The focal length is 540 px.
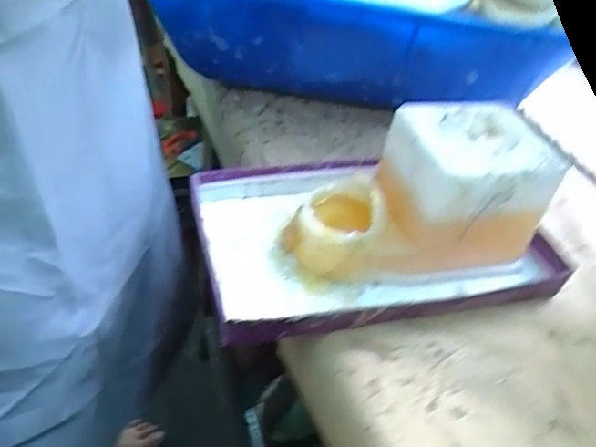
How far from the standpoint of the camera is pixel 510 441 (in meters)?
0.37

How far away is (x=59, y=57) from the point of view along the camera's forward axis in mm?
328

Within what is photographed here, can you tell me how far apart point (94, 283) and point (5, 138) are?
15.8cm

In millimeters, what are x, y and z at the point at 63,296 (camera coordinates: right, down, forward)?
(-173, 54, 396)

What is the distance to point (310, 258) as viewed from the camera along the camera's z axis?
450mm

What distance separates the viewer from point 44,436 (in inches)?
17.70

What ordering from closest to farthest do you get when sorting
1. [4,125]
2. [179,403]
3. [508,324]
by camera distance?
1. [4,125]
2. [508,324]
3. [179,403]

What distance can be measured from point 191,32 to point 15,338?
39.5 cm

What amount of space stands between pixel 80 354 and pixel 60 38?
25.0 cm

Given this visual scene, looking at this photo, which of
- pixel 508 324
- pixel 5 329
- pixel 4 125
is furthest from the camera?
pixel 508 324

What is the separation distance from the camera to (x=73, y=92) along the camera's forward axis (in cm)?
35.9

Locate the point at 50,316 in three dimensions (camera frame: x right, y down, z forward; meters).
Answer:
(-0.179, 0.067, 0.389)

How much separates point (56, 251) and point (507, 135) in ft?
1.19

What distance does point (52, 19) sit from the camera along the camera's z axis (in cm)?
30.2

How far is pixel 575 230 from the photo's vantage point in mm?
544

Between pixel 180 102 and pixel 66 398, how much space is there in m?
0.92

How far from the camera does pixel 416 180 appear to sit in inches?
17.07

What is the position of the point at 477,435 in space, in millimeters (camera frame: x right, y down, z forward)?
(124, 147, 375)

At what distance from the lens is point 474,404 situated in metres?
0.39

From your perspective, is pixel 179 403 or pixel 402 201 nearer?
pixel 402 201

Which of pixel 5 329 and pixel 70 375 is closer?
pixel 5 329

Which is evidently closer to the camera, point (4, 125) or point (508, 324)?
point (4, 125)

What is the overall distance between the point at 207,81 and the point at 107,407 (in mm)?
428
